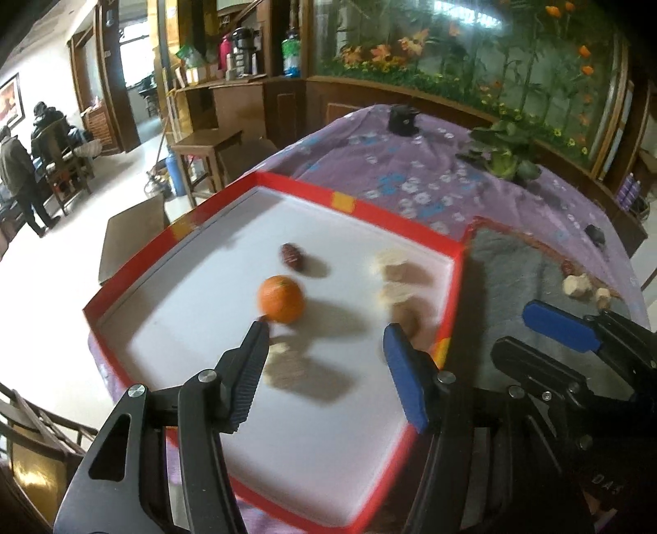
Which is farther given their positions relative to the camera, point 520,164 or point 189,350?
point 520,164

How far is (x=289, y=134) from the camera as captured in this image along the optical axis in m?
1.410

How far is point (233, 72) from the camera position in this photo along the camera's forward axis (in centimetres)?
117.3

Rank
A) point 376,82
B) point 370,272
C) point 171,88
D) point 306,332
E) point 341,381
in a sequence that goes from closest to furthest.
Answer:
point 341,381 → point 306,332 → point 370,272 → point 376,82 → point 171,88

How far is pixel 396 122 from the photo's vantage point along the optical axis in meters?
0.464

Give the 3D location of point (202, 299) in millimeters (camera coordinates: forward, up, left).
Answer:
(193, -27, 103)

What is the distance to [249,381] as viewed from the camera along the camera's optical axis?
84 mm

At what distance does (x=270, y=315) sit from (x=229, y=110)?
5.346 ft

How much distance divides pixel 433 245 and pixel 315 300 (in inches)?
5.33

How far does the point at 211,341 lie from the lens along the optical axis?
170 mm

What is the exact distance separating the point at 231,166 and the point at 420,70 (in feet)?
3.660

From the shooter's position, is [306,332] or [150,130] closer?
[306,332]

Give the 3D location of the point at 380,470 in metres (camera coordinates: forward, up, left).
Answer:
(0.115, -0.124, -0.034)

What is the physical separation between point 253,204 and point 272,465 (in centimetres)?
26.2

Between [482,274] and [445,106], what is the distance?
3.933ft

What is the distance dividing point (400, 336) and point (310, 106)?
1.545 meters

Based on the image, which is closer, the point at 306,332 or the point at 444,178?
the point at 306,332

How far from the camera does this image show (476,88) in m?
0.887

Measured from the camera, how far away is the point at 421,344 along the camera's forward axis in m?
0.177

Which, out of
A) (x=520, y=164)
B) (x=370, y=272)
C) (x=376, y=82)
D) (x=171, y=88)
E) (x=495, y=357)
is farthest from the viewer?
(x=171, y=88)

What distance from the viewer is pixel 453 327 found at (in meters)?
0.188

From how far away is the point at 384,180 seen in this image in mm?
343

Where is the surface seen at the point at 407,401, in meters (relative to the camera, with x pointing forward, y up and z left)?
(0.077, -0.047, -0.029)
